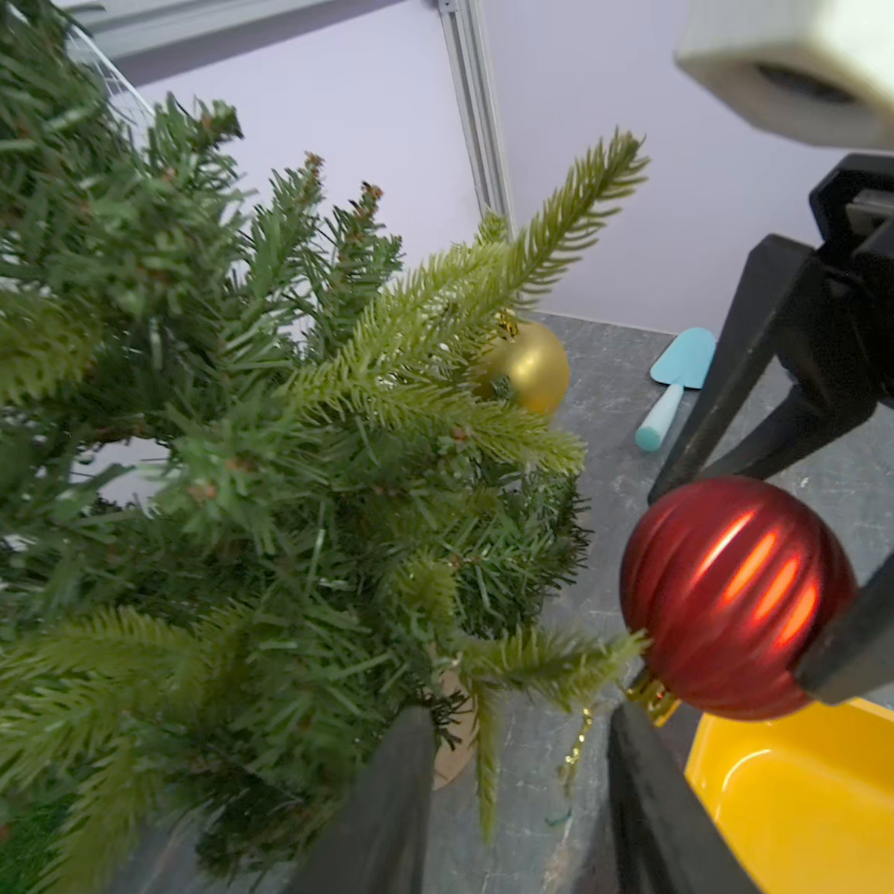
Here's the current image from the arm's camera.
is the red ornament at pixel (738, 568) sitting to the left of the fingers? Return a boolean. false
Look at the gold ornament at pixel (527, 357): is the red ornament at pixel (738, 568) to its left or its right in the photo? right
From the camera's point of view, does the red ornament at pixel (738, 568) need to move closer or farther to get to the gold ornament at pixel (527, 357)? farther
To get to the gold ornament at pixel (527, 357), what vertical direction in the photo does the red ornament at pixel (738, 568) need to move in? up
